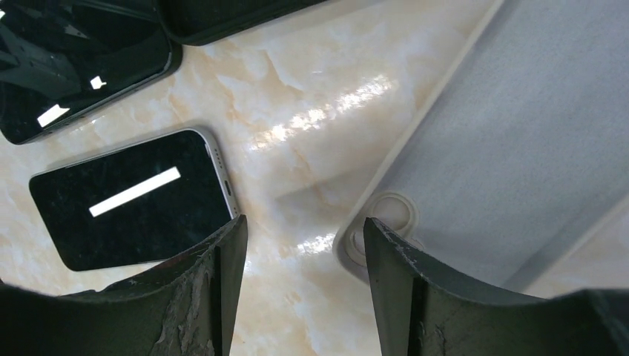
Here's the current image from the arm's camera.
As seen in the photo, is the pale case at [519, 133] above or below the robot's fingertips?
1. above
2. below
1
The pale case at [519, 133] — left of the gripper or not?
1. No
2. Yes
1
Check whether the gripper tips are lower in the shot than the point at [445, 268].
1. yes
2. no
2
